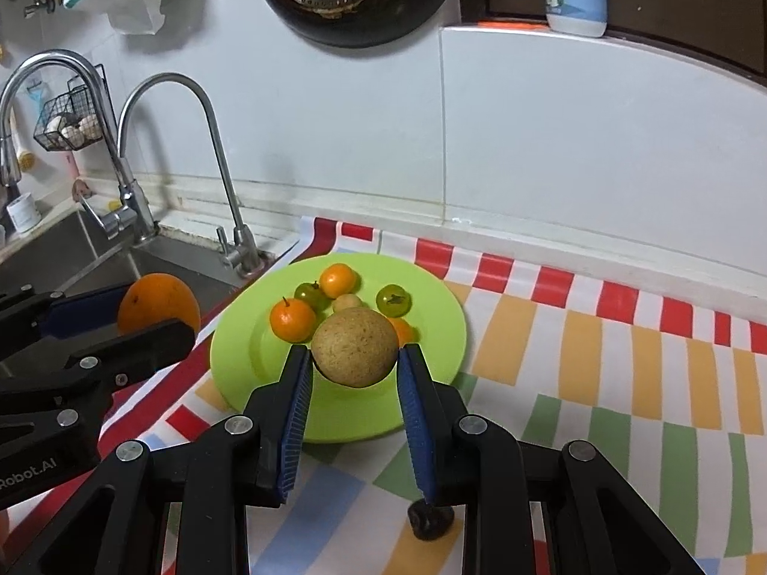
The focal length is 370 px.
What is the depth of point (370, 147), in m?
0.395
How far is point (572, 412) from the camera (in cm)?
22.7
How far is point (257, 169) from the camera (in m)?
0.498
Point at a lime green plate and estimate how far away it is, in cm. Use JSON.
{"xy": [246, 356], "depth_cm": 30.1}
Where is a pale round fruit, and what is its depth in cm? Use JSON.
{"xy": [354, 347], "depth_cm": 11.2}
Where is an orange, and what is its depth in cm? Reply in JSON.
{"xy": [160, 296], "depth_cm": 14.3}
